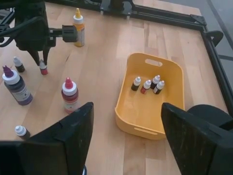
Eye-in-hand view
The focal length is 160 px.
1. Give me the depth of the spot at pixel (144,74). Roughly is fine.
Depth: 47 centimeters.
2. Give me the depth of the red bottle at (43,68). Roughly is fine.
Depth: 41 centimeters.
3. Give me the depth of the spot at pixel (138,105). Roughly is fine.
Depth: 42 centimeters.
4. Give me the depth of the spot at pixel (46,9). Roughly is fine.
Depth: 60 centimeters.
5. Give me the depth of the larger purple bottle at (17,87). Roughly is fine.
Depth: 31 centimeters.
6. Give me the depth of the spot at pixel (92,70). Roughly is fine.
Depth: 46 centimeters.
